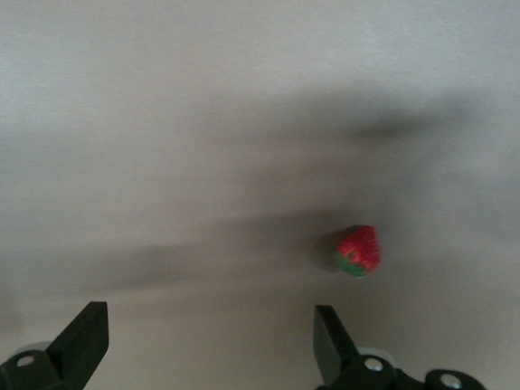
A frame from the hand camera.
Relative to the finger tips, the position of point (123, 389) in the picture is lower.
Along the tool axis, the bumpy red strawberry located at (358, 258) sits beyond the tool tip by 81 millimeters.
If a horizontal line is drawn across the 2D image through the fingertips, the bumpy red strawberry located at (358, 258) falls above it.
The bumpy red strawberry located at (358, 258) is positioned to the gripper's right.
